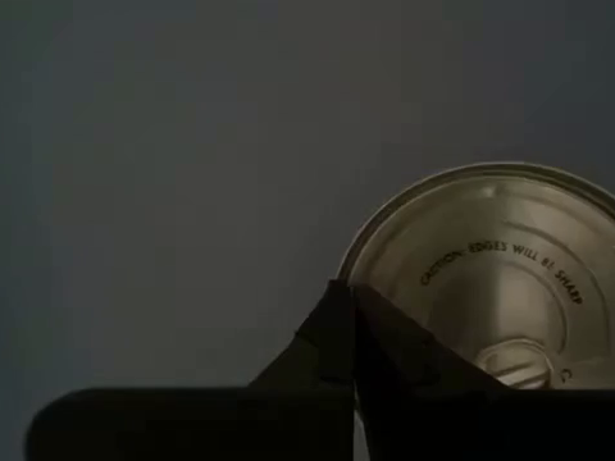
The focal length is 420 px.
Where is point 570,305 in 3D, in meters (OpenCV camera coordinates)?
(0.074, 0.021, 0.113)

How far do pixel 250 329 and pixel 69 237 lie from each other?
88mm

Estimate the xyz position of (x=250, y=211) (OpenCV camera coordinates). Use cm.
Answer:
(-2.1, -0.7, 15.8)

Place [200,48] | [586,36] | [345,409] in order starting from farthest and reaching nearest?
[200,48] > [586,36] > [345,409]

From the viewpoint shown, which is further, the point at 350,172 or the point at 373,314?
the point at 350,172

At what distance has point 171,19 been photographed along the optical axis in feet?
0.540

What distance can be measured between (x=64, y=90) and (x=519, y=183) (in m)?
0.179

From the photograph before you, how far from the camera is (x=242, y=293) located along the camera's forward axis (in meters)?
0.159

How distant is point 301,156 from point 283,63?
3.5 cm

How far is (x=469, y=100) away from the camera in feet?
0.454

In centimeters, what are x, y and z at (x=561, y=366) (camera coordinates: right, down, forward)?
(7.1, 3.8, 11.2)

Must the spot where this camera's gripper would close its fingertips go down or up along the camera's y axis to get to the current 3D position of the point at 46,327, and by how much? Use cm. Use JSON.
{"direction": "down", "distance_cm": 2.2}

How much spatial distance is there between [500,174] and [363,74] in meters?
0.061

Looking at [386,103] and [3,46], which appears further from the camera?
[3,46]

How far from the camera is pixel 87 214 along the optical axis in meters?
0.175

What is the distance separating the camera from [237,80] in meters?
0.158

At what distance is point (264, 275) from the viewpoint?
0.514 feet

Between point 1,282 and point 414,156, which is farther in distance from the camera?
point 1,282

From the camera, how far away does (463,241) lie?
115 mm

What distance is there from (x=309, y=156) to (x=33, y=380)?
0.154m

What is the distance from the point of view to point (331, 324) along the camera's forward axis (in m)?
0.080

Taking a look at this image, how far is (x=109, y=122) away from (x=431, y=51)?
12.8 cm

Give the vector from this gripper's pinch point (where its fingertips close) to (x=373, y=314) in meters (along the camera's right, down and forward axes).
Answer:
(0.000, -0.002, -0.023)

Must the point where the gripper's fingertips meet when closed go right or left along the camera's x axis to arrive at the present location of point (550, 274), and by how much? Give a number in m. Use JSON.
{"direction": "right", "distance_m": 0.054}

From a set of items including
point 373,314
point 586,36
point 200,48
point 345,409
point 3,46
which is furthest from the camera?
point 3,46

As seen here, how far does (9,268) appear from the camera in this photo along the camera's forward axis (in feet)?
0.606

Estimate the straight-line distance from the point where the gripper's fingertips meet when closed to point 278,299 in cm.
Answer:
5.3
